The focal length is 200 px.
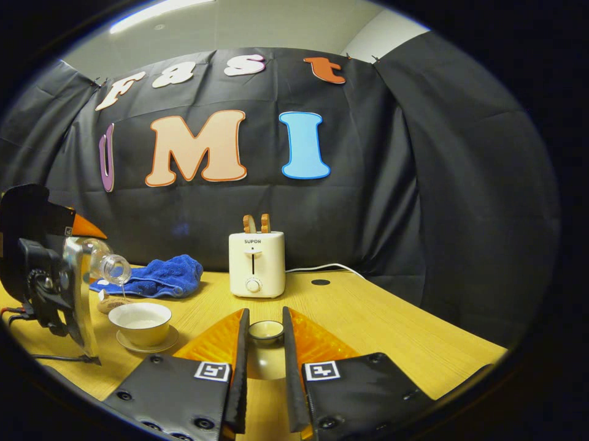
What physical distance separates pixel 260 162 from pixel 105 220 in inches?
28.08

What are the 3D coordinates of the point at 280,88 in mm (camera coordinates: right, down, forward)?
(-37, -653, 680)

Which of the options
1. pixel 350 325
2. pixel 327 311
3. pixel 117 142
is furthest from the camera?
pixel 117 142

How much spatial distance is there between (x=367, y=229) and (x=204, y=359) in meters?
0.71

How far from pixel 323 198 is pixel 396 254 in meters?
0.37

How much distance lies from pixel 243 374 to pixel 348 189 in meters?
0.70

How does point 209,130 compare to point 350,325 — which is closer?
point 350,325

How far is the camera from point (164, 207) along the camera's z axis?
2.039ft

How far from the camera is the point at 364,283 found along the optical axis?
1.708ft

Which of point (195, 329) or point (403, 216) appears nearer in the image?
point (195, 329)

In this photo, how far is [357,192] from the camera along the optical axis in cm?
69.0

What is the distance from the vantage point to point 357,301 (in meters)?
0.40

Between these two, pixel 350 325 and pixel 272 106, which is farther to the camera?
pixel 272 106

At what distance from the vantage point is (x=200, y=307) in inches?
13.79

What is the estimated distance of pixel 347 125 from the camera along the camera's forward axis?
708mm

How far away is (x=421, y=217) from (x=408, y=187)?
13.7 centimetres

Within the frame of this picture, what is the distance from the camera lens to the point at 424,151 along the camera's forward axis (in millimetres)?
629

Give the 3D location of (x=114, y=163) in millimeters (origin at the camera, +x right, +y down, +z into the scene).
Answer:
(-738, -287, 535)

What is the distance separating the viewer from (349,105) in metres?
0.72

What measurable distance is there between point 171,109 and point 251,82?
37.7 cm

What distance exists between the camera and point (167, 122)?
1.952 feet

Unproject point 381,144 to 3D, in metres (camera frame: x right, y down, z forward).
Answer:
(0.364, -0.346, 0.697)

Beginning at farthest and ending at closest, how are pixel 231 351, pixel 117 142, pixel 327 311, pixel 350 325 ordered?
pixel 117 142
pixel 327 311
pixel 350 325
pixel 231 351
